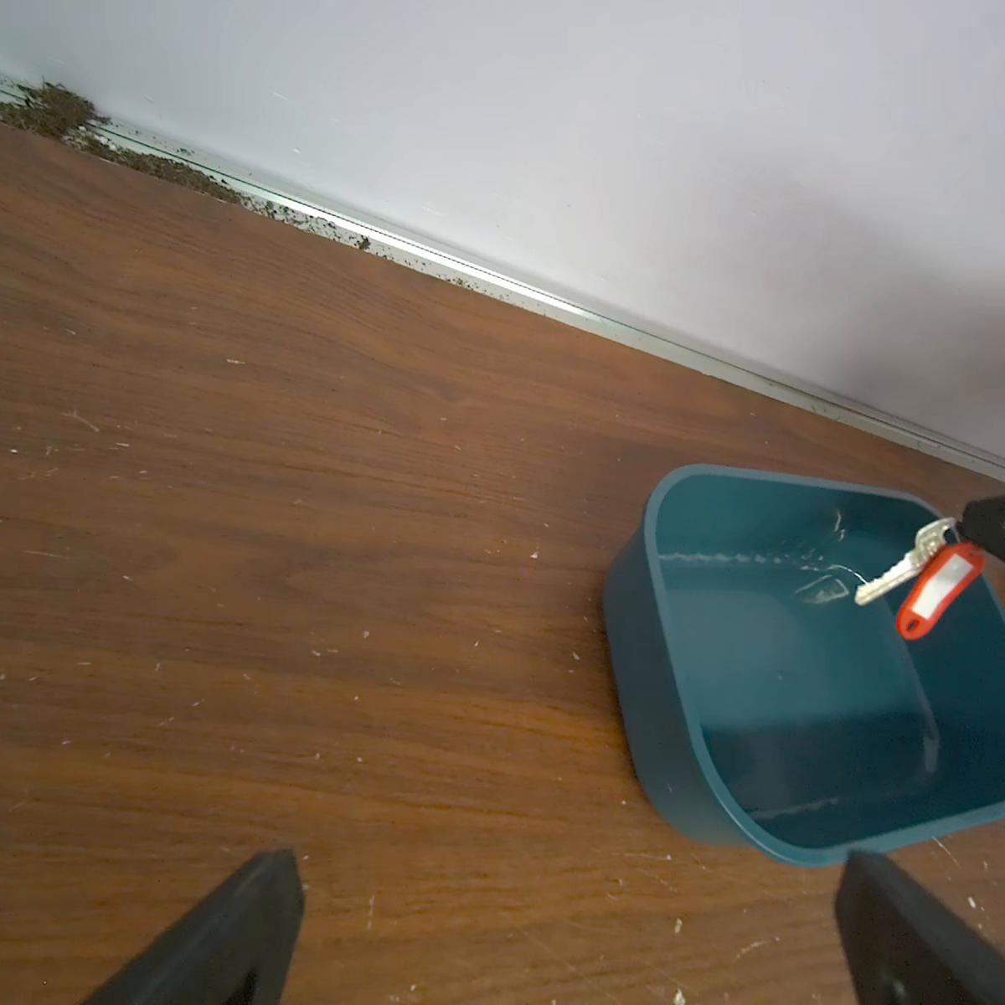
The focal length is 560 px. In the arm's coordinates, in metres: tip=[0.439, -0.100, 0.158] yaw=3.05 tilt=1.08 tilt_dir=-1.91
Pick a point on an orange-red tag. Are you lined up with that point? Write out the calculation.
Orange-red tag: at (955, 567)
Spot straight below the gripper: (393, 893)
Error right in the picture: about 0.205 m
Error up in the picture: about 0.115 m
Picture right, in the arm's axes = (cos(yaw), sin(yaw)) = (cos(3.05), sin(3.05)) = (-0.996, 0.091)
Picture up, in the arm's axes = (-sin(yaw), cos(yaw)) = (-0.091, -0.996)
Move = error right * picture right + error up * picture up = 0.205 * (-0.996, 0.091) + 0.115 * (-0.091, -0.996) = (-0.215, -0.096) m
Goal = tip + move = (0.439, -0.100) + (-0.215, -0.096) = (0.224, -0.196) m
Length of the move = sqrt((-0.215)^2 + (-0.096)^2) = 0.235 m
Lined up (within 0.02 m)? 0.235 >= 0.02, so no
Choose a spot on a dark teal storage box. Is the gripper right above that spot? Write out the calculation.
Dark teal storage box: at (821, 738)
Spot straight below the gripper: (393, 893)
Error right in the picture: about 0.221 m
Error up in the picture: about 0.072 m
Picture right, in the arm's axes = (cos(yaw), sin(yaw)) = (cos(3.05), sin(3.05)) = (-0.996, 0.091)
Picture up, in the arm's axes = (-sin(yaw), cos(yaw)) = (-0.091, -0.996)
Move = error right * picture right + error up * picture up = 0.221 * (-0.996, 0.091) + 0.072 * (-0.091, -0.996) = (-0.227, -0.052) m
Goal = tip + move = (0.439, -0.100) + (-0.227, -0.052) = (0.212, -0.152) m
Length of the move = sqrt((-0.227)^2 + (-0.052)^2) = 0.233 m
Lined up (within 0.02 m)? 0.233 >= 0.02, so no
